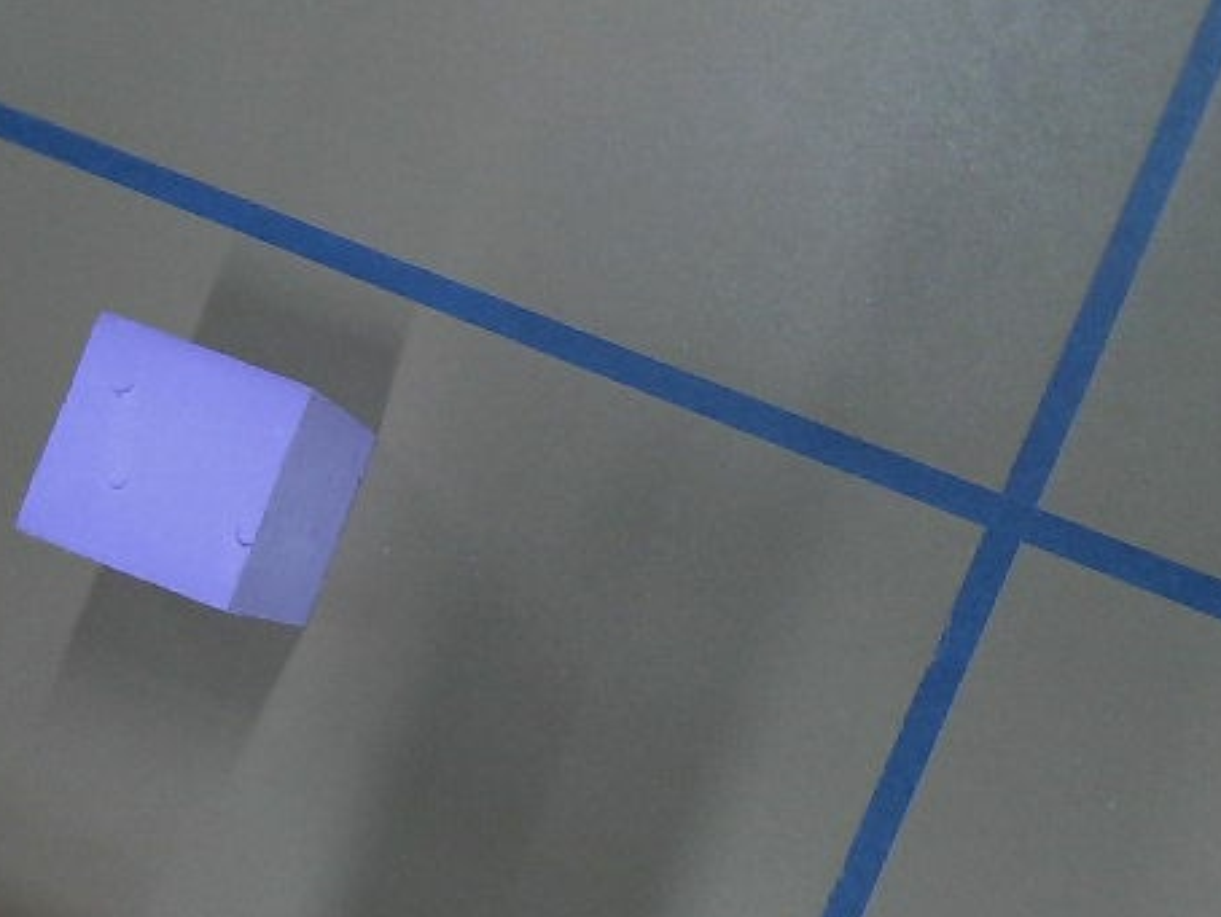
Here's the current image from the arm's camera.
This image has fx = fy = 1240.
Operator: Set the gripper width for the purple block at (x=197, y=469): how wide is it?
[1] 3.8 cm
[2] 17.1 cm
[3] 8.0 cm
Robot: 3
